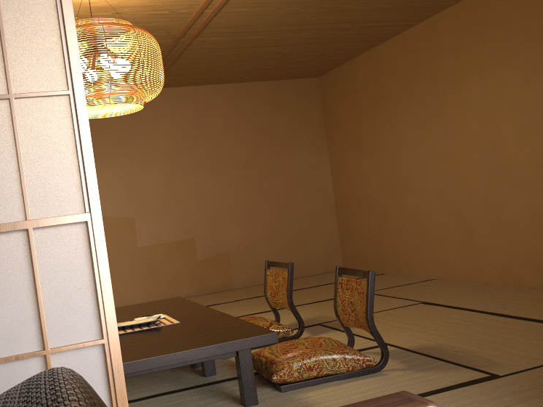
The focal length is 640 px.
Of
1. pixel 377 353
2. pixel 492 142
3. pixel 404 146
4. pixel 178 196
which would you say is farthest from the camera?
pixel 178 196

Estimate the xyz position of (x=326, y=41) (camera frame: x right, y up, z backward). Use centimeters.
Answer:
(54, 161, -652)

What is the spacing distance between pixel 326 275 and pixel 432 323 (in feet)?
11.5

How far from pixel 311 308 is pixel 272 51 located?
8.69 ft

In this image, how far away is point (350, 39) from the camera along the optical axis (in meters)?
6.58

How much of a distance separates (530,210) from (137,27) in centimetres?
342

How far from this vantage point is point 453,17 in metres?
5.89

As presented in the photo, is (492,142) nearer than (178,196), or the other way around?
(492,142)

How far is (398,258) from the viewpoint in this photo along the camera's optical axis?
7.15 m

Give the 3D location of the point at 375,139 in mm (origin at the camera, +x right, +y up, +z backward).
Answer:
(1156, 708, -7305)

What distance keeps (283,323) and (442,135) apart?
7.96ft

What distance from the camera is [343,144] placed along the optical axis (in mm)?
7982

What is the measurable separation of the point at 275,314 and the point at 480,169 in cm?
229

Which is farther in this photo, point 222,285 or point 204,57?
point 222,285

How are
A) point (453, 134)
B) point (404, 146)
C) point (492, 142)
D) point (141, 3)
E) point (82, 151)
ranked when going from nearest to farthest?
point (82, 151)
point (141, 3)
point (492, 142)
point (453, 134)
point (404, 146)

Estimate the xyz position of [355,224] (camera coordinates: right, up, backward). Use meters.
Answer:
(1.02, -0.26, -7.95)

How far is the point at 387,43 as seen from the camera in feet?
22.5

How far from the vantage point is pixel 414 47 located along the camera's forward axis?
6.45 meters

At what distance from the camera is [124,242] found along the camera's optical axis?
735 cm

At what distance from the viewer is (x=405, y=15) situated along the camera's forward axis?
598 centimetres

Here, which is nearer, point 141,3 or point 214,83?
point 141,3

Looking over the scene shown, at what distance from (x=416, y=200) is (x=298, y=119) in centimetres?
217

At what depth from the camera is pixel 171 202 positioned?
758cm
